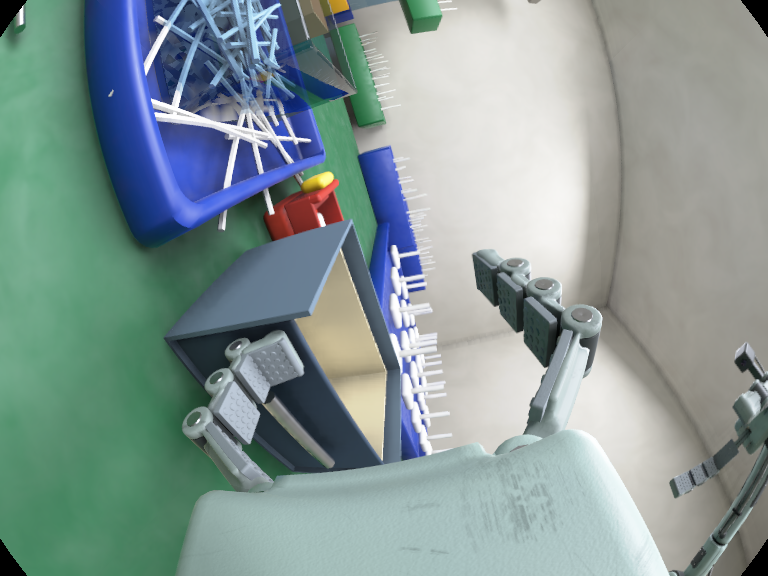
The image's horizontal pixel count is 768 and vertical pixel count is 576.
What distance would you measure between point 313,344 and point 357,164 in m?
0.845

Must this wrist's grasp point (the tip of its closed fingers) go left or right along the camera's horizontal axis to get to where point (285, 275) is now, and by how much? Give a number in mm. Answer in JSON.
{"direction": "left", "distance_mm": 54}

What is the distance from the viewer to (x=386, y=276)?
1023 mm

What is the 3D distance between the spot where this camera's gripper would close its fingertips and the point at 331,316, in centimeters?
12.6

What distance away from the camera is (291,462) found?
0.714 feet

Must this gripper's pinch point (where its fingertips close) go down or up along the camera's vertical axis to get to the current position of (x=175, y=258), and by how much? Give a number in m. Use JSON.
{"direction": "up", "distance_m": 0.028}

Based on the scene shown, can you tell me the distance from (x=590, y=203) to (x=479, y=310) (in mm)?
1261

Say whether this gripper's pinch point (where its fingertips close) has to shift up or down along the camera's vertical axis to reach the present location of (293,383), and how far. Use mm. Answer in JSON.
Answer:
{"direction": "down", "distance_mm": 48}

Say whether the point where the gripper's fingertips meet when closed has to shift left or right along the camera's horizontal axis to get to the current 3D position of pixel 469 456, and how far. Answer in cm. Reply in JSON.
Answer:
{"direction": "right", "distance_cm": 1.9}

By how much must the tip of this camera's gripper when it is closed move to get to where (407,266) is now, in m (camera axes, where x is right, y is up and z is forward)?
(0.136, 0.128, 1.397)

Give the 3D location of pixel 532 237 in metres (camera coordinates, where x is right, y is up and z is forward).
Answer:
(1.090, 0.371, 1.807)

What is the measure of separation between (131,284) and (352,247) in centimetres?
17.5

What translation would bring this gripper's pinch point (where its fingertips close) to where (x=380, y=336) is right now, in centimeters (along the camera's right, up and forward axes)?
(0.0, -4.4, 13.8)

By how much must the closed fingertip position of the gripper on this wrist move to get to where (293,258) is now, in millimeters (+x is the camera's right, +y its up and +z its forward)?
(-57, 27, 29)

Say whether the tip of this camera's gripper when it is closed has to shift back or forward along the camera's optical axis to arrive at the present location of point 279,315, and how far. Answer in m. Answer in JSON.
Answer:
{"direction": "back", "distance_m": 0.032}

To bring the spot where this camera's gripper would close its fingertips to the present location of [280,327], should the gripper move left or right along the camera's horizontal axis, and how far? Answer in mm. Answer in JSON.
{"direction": "left", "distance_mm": 46}

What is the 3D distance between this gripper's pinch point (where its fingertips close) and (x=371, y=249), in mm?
754

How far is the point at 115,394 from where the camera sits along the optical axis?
88 millimetres

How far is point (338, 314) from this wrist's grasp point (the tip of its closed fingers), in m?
0.122

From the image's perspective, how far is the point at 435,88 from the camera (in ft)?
4.394
